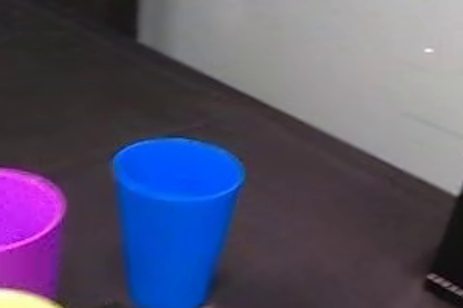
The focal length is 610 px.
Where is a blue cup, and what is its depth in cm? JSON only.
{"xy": [177, 183], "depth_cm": 35.1}
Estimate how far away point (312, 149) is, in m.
0.556
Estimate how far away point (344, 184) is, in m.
0.510
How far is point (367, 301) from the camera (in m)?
0.385
